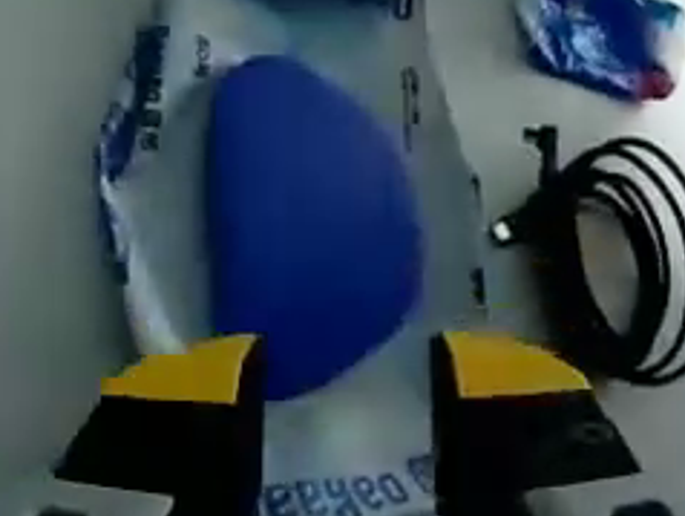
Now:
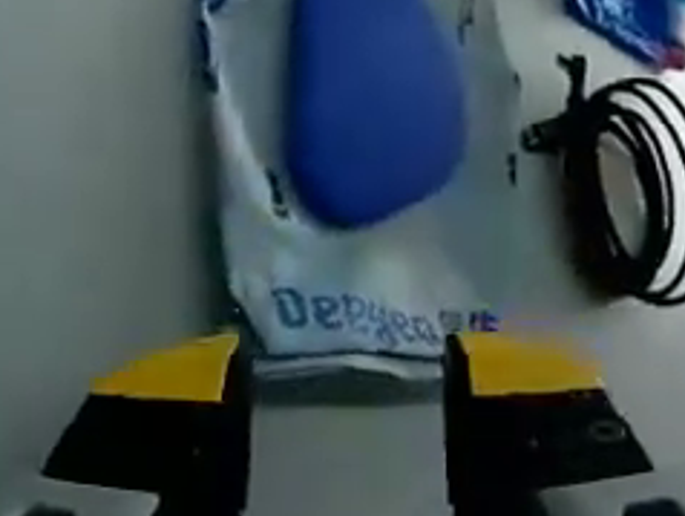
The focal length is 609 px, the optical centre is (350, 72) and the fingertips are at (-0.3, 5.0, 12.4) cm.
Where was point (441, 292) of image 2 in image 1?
[407, 441]
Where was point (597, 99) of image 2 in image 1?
[573, 169]
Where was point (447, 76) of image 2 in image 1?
[395, 193]
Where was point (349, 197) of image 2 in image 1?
[295, 365]
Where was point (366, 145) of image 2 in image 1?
[309, 300]
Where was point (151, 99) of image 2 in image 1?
[62, 286]
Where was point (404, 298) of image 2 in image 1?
[366, 460]
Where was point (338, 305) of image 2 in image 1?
[290, 493]
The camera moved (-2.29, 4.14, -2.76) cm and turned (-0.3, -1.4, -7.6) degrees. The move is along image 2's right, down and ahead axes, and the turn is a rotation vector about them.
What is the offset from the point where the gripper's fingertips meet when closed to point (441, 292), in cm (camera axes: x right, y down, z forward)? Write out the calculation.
In image 1: (407, 441)
Lens distortion: too large to triangulate
Depth by eye ≈ 19.1 cm
Right of the camera ≈ 3.0 cm
Down from the camera ≈ 7.3 cm
From the fingertips = (right, down, depth) − fingertips = (3.0, 7.3, 19.1) − (-0.3, 5.0, 12.4) = (3.3, 2.3, 6.7) cm
Would the fingertips close on that exact spot? no
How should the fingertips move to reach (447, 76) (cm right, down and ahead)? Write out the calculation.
In image 1: (395, 193)
Lens distortion: small
With the camera's turn undone = (395, 193) rotated by (0.3, 1.4, 7.6) degrees = (394, 196)
Parallax in y = 196 − 76 = 120 px
Pixels from centre = 196 − 72 = 124 px
Depth = (focal length × move down − pixels from centre × move ahead) ÷ parallax = (609 × 4.14 − 124 × (-2.76)) ÷ 120 = (2521.26 − (-342.24)) ÷ 120 = 2863.5 ÷ 120 = 23.9 cm
Right of the camera = (x − centre x) × depth ÷ focal length = (447 − 350) × 23.9 ÷ 609 = 3.8 cm
Down from the camera = (y − centre y) × depth ÷ focal length = (76 − 72) × 23.9 ÷ 609 = 0.2 cm
From the fingertips = (right, down, depth) − fingertips = (3.8, 0.2, 23.9) − (-0.3, 5.0, 12.4) = (4.1, -4.8, 11.5) cm
Would the fingertips close on that exact spot? no
